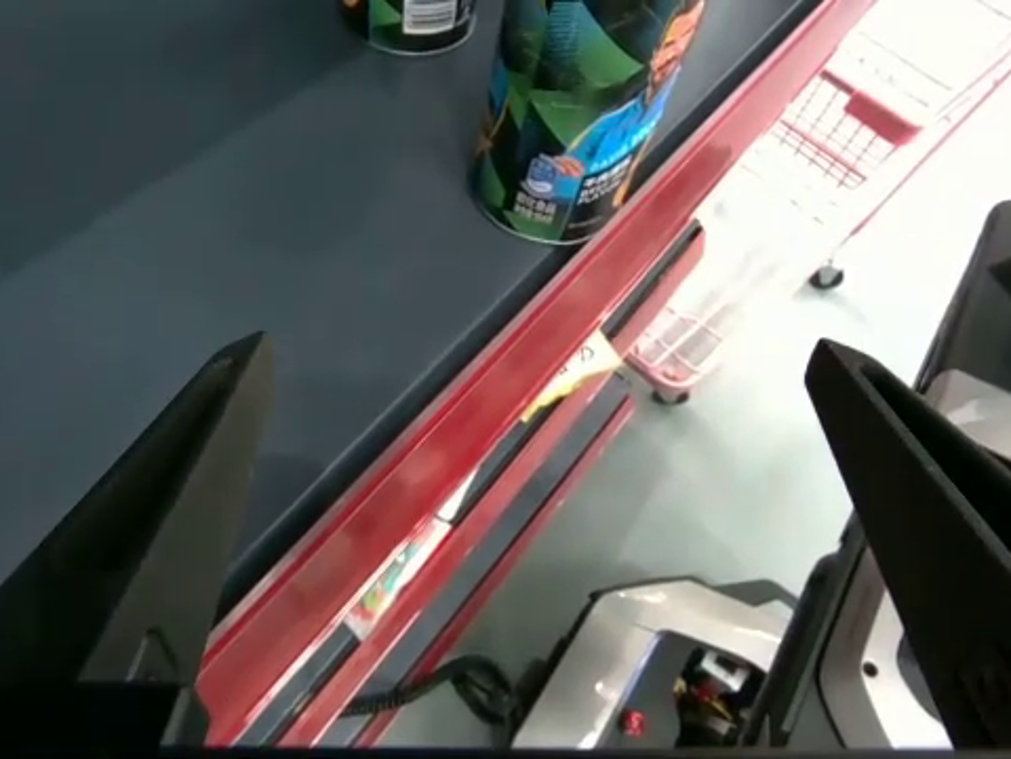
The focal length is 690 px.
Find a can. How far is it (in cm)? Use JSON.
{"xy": [590, 53], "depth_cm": 21.2}
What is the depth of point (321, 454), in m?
0.23
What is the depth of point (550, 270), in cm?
28.1
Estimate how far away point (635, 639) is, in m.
0.95
